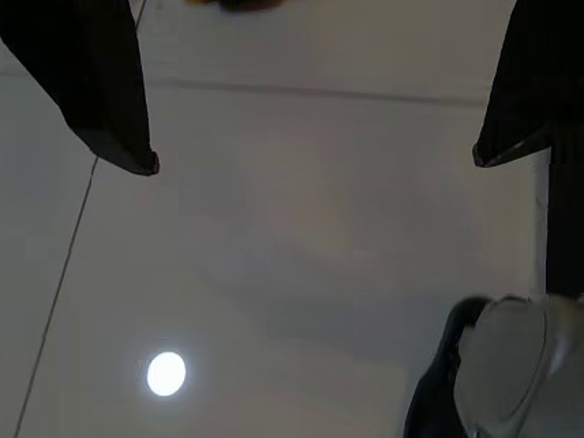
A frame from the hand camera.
1. From where this photo was taken, how far away is the spot at (521, 14)?
0.089 m
2. How much further away from here is the spot at (71, 307) than the spot at (133, 96)?
0.561 m
3. Give me the depth of the spot at (68, 304).
0.654 m
4. Which one is deeper in the image, the spot at (543, 52) or the spot at (508, 270)?
The spot at (508, 270)
5. How far is it from the spot at (133, 96) over to the spot at (68, 304)?
0.628 m
6. Say the depth of the spot at (19, 369).
0.631 m
7. What is the direct line distance between the spot at (71, 307) and the spot at (521, 14)?
0.657 m
